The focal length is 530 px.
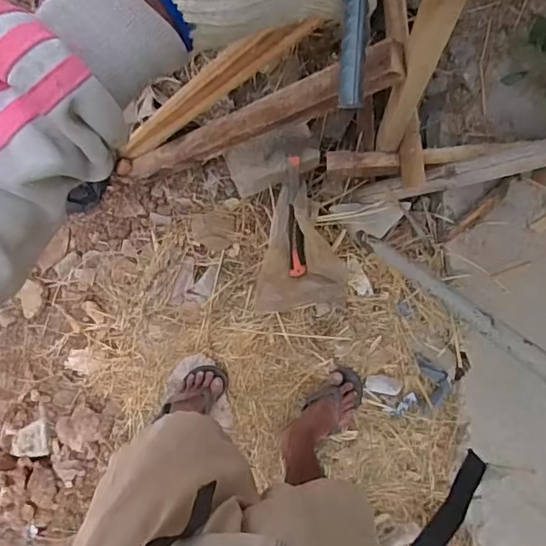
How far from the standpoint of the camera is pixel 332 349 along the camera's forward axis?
1347 millimetres

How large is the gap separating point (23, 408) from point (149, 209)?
62.6cm

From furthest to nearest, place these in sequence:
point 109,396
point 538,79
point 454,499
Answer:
point 109,396, point 538,79, point 454,499

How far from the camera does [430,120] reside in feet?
4.415

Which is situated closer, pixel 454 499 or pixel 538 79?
pixel 454 499

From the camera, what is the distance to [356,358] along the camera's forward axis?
1343 millimetres

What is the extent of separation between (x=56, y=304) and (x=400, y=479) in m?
0.992

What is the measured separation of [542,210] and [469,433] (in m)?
0.551

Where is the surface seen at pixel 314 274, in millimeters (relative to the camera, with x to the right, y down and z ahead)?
(102, 5, 1323)

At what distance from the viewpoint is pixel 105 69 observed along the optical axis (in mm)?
246

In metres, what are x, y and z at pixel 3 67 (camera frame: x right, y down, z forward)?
(-0.113, -0.087, 0.224)

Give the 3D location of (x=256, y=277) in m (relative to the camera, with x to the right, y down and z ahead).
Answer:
(-0.041, 0.012, 1.351)

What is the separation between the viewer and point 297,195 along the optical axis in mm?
1268

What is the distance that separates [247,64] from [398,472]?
990 mm

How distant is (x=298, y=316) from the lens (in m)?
1.341

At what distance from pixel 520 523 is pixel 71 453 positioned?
112.7cm

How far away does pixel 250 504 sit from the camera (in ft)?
2.393

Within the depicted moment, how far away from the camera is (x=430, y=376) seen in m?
1.308

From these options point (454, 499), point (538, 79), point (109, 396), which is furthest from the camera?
point (109, 396)

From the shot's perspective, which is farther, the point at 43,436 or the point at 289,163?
the point at 43,436

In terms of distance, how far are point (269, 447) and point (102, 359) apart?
0.500 metres

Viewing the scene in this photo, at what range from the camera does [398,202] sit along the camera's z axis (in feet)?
4.272

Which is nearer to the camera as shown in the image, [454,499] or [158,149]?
[454,499]
